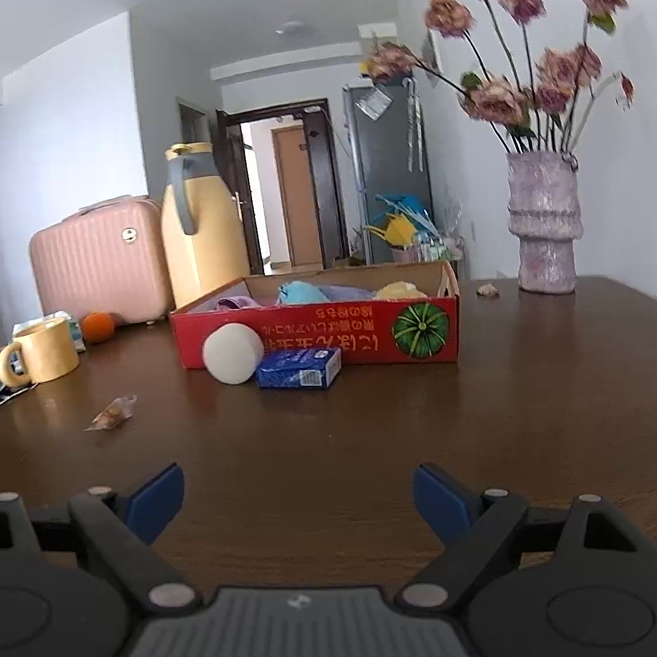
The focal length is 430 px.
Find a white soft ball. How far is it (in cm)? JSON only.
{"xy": [233, 350], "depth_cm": 44.5}
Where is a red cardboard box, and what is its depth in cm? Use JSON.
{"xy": [372, 332], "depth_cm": 44.1}
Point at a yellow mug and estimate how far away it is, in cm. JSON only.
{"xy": [46, 350], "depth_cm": 56.2}
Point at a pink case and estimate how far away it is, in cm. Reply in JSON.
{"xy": [98, 261], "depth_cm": 74.3}
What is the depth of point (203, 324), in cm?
49.0
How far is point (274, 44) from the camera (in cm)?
353.9
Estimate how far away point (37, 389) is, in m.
0.55
